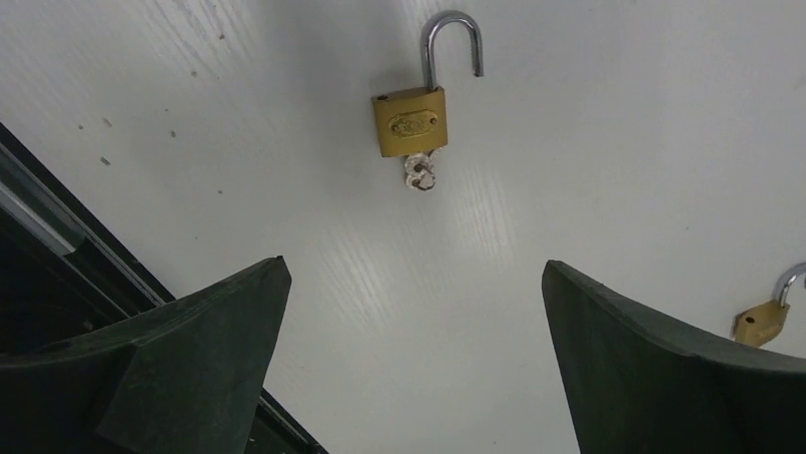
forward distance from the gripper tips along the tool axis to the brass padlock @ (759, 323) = 10.0 cm
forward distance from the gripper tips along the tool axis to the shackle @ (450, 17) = 12.4 cm
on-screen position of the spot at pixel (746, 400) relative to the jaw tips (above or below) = Below
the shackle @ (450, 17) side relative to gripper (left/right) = Right
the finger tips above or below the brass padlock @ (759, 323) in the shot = Above
